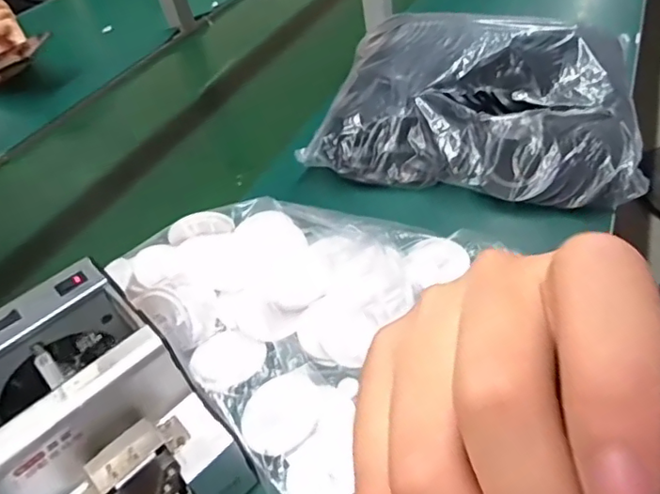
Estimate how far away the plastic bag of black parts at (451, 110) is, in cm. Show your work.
Endpoints: (303, 148), (647, 190)
True span ≈ 47.4 cm
Span in the image = √((647 − 303)² + (190 − 148)²) = 347 px
Focal length ≈ 540 px
Depth = focal length × true span / span in the image = 540 × 47.4 / 347 = 73.8 cm
